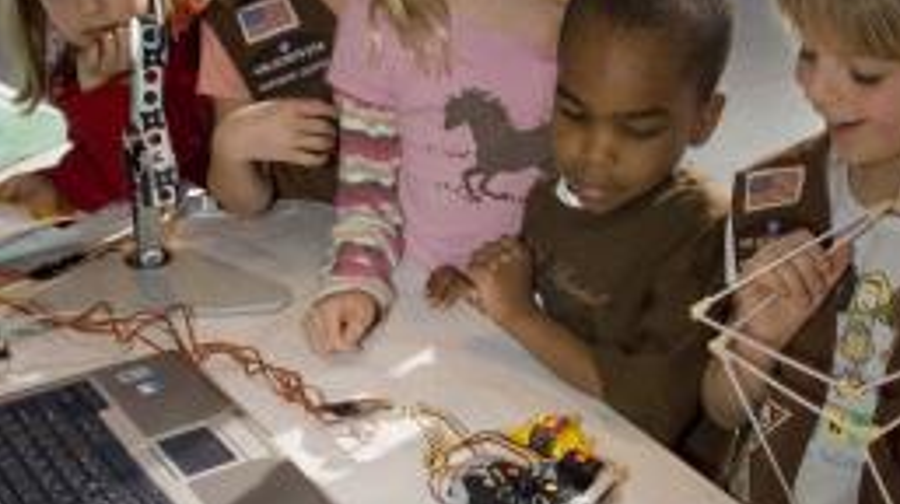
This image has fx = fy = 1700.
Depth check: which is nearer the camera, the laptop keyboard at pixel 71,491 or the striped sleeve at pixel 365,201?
The laptop keyboard.
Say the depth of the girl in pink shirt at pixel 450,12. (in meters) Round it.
About 1.7m.
